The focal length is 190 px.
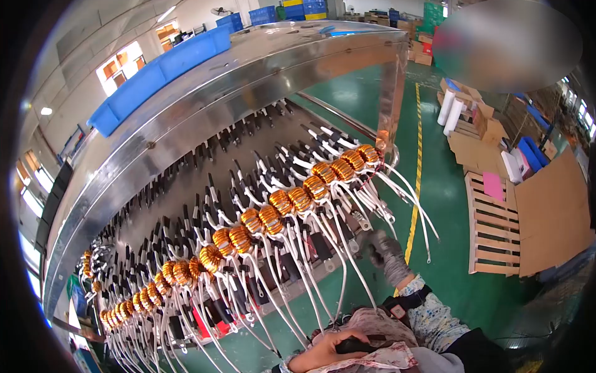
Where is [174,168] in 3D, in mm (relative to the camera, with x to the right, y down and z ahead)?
(-523, -73, 689)

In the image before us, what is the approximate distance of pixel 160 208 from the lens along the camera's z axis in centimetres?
67.3

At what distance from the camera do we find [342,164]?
494mm

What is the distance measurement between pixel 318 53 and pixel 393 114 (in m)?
0.272

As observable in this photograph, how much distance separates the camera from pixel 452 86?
6.052 ft

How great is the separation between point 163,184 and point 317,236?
0.724m

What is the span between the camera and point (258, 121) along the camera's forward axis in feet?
2.672

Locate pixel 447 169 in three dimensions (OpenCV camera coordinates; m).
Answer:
(1.448, -0.169, 1.453)

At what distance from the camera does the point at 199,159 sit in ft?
2.513

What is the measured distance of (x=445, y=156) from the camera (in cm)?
154.2

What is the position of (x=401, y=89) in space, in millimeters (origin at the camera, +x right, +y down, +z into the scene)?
(221, -212, 335)

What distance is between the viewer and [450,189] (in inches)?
53.22

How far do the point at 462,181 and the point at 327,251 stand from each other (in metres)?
1.852

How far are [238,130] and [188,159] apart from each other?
0.264m

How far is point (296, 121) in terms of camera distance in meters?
0.809

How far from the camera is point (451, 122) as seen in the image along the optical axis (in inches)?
63.67
